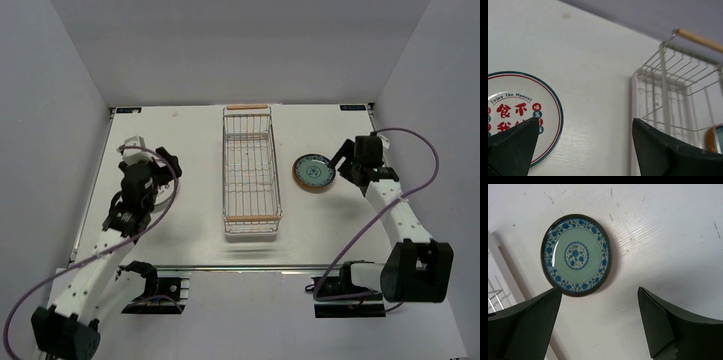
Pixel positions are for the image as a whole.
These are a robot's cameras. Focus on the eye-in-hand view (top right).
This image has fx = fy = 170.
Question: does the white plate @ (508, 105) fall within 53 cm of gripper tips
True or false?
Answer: True.

